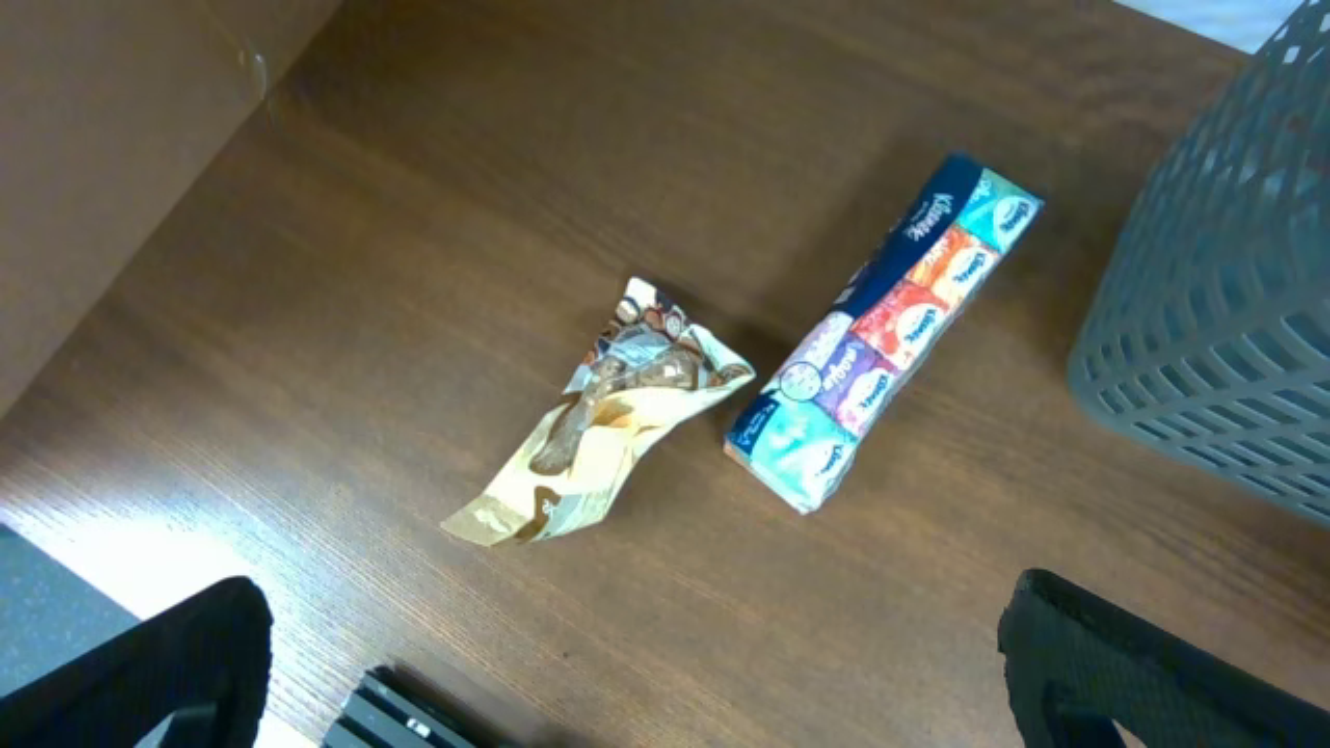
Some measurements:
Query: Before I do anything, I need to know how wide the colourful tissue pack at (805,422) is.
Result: 6.7cm
